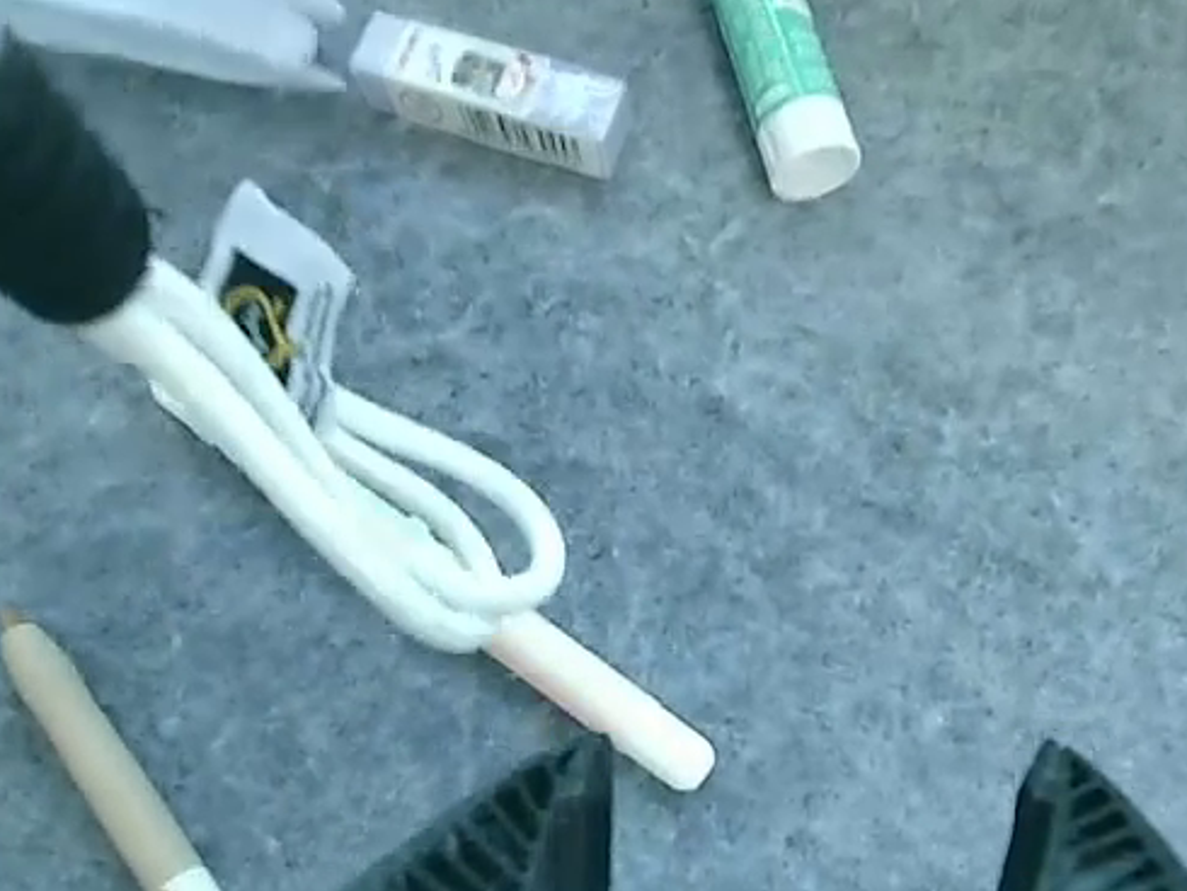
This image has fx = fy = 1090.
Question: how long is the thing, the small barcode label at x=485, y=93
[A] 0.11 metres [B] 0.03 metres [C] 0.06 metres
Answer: [C]

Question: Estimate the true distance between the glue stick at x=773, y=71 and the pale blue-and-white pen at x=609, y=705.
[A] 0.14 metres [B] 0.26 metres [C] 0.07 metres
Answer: [A]

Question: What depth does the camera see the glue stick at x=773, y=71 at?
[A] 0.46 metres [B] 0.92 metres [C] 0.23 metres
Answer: [C]

